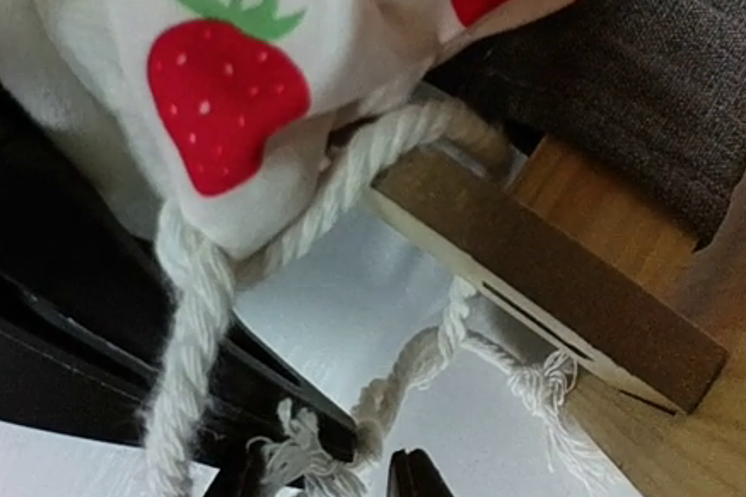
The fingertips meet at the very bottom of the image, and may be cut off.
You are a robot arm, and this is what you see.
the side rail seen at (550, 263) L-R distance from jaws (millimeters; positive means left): -27
